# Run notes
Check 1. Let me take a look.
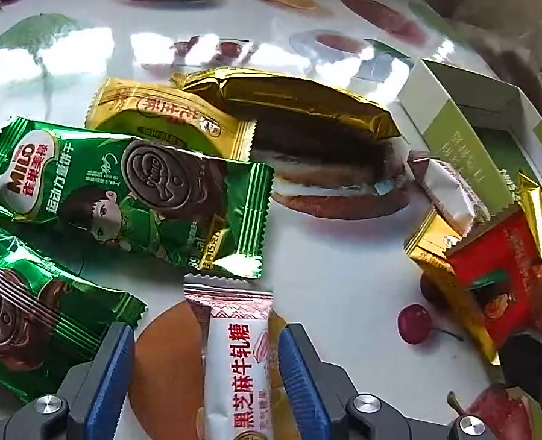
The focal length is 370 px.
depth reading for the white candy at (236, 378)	0.10 m
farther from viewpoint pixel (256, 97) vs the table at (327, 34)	the table at (327, 34)
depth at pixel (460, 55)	0.35 m
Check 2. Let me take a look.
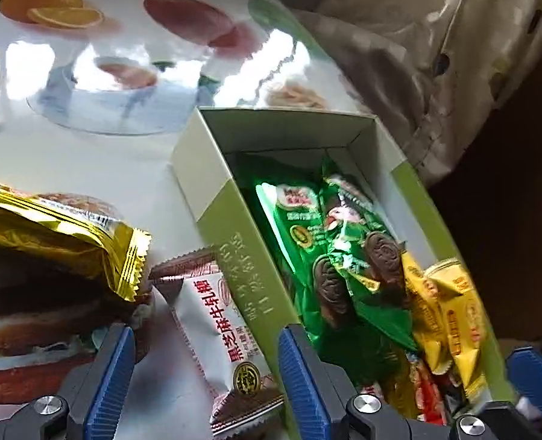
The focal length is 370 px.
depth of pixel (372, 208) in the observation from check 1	0.18 m
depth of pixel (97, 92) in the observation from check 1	0.16 m
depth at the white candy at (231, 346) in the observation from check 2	0.12 m
